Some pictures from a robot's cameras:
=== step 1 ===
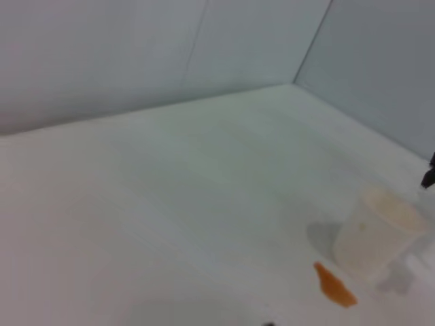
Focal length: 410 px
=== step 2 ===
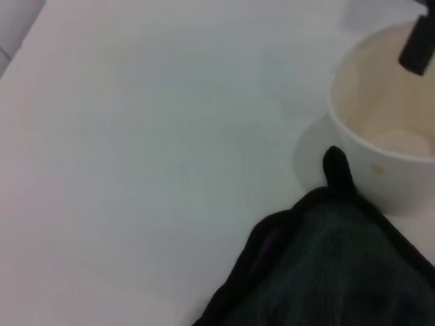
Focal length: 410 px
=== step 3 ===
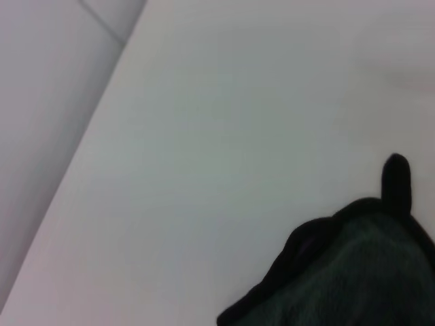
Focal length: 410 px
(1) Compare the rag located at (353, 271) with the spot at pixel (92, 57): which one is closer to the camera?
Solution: rag located at (353, 271)
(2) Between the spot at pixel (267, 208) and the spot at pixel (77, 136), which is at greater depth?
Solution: spot at pixel (77, 136)
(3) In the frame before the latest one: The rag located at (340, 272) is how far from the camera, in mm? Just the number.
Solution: 211
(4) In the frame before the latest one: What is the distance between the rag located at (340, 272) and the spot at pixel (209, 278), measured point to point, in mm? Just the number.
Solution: 72
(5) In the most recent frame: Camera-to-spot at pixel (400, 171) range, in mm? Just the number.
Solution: 232
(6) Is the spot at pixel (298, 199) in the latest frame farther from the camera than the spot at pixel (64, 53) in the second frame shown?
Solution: no
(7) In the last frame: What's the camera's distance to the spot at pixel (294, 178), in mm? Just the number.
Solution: 261
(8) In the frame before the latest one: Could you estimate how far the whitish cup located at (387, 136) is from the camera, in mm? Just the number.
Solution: 246
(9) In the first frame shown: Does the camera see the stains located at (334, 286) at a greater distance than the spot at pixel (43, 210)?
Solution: yes
